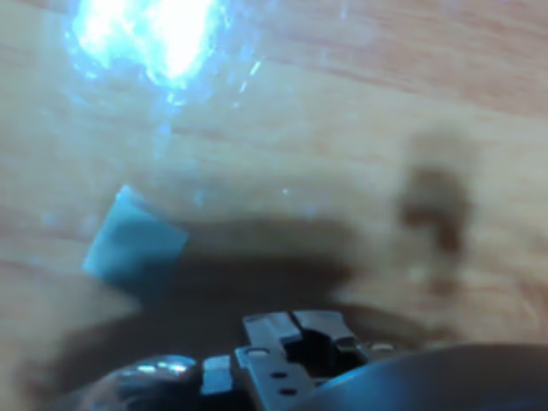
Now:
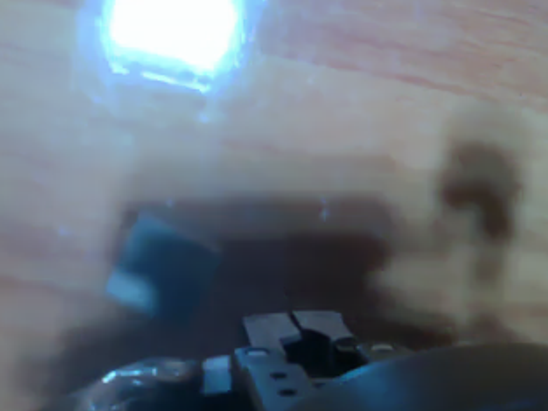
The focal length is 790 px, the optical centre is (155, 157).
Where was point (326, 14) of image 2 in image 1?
[265, 14]
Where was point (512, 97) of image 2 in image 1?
[429, 87]
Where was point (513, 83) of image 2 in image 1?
[430, 74]
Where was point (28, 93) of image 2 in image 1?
out of view
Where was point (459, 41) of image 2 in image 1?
[382, 37]
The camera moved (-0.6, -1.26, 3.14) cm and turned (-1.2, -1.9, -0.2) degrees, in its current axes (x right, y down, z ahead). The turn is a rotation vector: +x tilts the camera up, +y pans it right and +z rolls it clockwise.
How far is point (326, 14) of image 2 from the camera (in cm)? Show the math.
Match in image 1: (265, 14)
Lens distortion: small
Without the rotation = (265, 14) rotated by (1.2, 1.9, 0.2) degrees = (293, -4)
Parallax in x = 293 - 326 = -33 px
Pixels from centre = 293 - 155 = 138 px
Depth = (focal length * move right - pixels from centre * move ahead) / parallax = (790 * (-0.6) - 138 * 3.14) / (-33) = (-474 - 433.32) / (-33) = -907.32 / (-33) = 27.5 cm
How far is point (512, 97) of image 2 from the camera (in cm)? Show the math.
Match in image 1: (429, 87)
Lens distortion: small
Without the rotation = (429, 87) rotated by (1.2, 1.9, 0.2) degrees = (460, 70)
Parallax in x = 460 - 512 = -52 px
Pixels from centre = 460 - 155 = 305 px
Depth = (focal length * move right - pixels from centre * move ahead) / parallax = (790 * (-0.6) - 305 * 3.14) / (-52) = (-474 - 957.7) / (-52) = -1431.7 / (-52) = 27.5 cm
